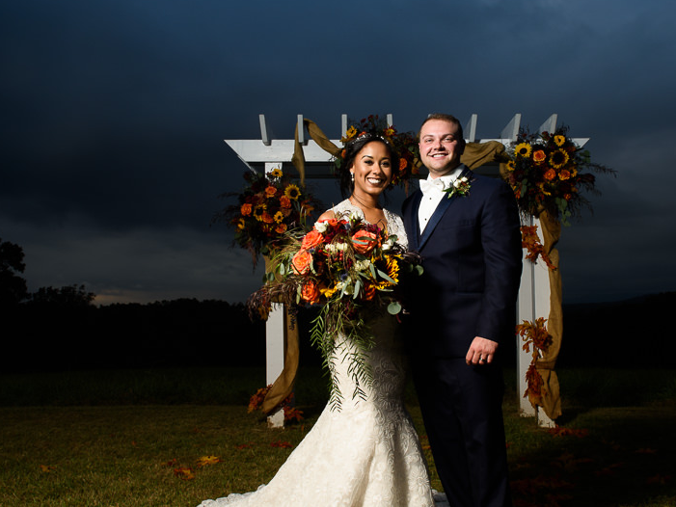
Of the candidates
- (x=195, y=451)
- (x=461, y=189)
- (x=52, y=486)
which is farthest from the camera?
(x=195, y=451)

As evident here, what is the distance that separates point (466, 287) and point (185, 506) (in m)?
2.47

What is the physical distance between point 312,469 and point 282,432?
12.3 ft

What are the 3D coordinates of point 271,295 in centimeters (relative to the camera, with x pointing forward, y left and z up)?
(322, 31, -20)

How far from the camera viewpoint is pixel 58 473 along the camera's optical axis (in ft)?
17.8

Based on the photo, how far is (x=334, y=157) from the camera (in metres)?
6.84

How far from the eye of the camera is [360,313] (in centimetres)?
319

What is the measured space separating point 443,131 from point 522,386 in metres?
4.88

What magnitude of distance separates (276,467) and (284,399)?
1758 millimetres

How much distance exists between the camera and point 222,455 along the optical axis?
5.97 meters

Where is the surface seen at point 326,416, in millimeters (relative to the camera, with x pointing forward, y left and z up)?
(3570, 56, -864)

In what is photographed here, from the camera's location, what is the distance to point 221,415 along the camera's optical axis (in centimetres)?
823

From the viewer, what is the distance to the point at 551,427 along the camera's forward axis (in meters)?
7.03

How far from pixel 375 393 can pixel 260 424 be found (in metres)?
4.46

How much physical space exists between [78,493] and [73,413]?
13.8 ft

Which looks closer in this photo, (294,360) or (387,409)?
(387,409)

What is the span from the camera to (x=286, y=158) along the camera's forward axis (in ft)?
23.6

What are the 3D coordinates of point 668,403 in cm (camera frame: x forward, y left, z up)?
(853, -434, -197)

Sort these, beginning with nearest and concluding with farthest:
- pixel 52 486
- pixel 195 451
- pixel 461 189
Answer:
1. pixel 461 189
2. pixel 52 486
3. pixel 195 451

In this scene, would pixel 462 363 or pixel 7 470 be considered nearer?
pixel 462 363

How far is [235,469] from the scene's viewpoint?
540cm

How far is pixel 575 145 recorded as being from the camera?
643cm

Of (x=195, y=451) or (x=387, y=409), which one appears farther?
(x=195, y=451)
